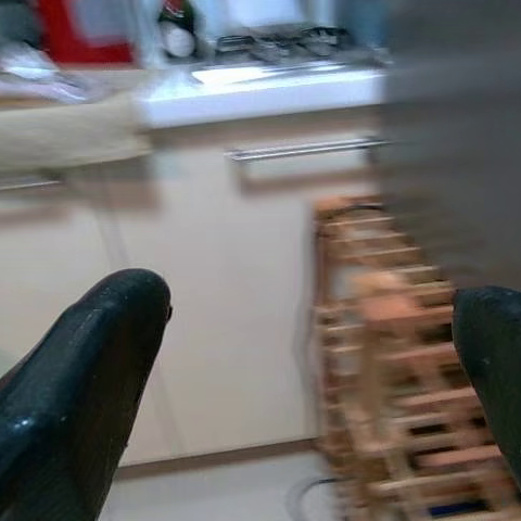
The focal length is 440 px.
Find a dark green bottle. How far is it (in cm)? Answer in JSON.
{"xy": [173, 40], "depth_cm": 85.5}
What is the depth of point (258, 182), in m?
0.612
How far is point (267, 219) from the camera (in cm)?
64.0
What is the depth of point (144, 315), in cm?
8.8
